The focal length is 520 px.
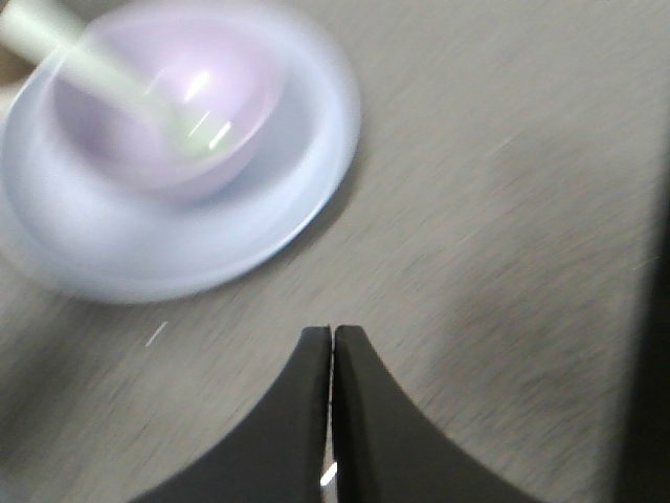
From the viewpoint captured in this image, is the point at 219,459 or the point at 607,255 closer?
the point at 219,459

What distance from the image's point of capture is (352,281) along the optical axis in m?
0.313

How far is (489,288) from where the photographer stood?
31.5 cm

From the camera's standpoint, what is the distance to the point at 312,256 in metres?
0.322

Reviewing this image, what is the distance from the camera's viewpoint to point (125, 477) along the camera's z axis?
0.250 meters

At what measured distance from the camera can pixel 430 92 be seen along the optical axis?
16.03 inches

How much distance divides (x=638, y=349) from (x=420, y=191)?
0.159m

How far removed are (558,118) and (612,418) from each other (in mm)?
222

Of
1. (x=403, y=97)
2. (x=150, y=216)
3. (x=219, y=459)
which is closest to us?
(x=219, y=459)

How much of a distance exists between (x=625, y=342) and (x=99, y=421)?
0.290m

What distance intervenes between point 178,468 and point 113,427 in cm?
4.1

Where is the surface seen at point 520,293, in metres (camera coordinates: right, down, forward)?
(0.110, 0.036, 0.314)

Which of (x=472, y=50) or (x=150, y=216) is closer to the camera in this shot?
(x=150, y=216)

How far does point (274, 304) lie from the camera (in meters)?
0.303

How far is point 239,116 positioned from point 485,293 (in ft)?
0.681

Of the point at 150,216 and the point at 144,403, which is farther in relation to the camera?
the point at 150,216

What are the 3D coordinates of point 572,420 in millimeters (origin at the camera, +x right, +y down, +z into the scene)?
(122, 98, 275)

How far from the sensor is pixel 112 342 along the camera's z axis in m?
0.286

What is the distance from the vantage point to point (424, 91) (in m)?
0.408

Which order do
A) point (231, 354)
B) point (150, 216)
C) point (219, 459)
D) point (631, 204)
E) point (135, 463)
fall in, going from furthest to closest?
point (631, 204) > point (150, 216) > point (231, 354) > point (135, 463) > point (219, 459)

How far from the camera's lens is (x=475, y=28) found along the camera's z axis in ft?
1.473

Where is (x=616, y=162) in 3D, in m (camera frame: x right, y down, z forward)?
(0.198, -0.051, 0.375)

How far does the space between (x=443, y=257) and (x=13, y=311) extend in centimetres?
25.4
